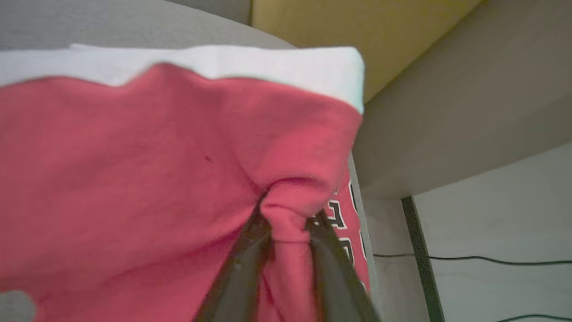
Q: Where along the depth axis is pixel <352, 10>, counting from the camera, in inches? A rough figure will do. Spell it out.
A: Thirteen inches.
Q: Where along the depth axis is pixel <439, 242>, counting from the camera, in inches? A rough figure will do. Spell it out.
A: Thirty-seven inches.
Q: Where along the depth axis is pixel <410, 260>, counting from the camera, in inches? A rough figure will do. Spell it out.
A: Thirty-eight inches.
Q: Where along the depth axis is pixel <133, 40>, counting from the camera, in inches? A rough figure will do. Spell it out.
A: Eight inches.
